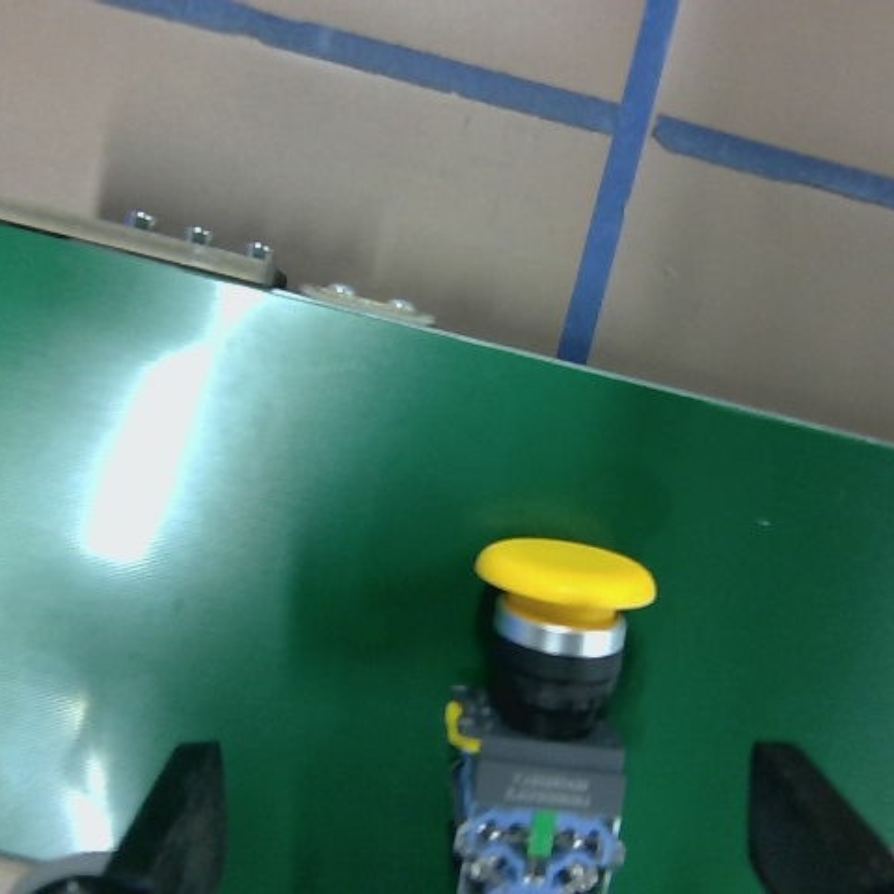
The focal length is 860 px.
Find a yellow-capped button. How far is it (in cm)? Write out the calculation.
Pixel: (557, 582)
Opposite edges: (475, 568), (655, 598)
Apparent span = sqrt((655 - 475)^2 + (598 - 568)^2) = 182 px
Real span: about 4.3 cm
Depth = focal length * real span / apparent span = 860 * 4.3 / 182 = 20.3 cm
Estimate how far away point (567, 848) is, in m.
0.192
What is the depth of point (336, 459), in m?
0.209
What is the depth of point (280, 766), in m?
0.215
